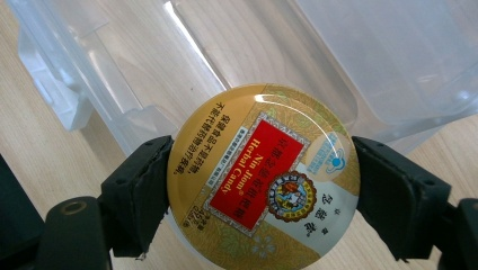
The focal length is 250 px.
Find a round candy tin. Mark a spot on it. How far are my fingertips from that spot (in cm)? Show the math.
Where the fingertips would meet: at (258, 149), depth: about 11.2 cm
Round candy tin: at (264, 177), depth: about 8.1 cm
Forward = object depth - fingertip depth = 8.1 - 11.2 = -3.1 cm
Right of the fingertips: about 0.0 cm
Down from the fingertips: about 0.7 cm
Total distance = sqrt(forward^2 + right^2 + down^2) = sqrt((-3.1)^2 + 0.0^2 + 0.7^2) = 3.2 cm
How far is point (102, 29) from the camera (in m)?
0.227
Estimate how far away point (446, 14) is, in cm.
26.1
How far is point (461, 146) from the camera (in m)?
0.247
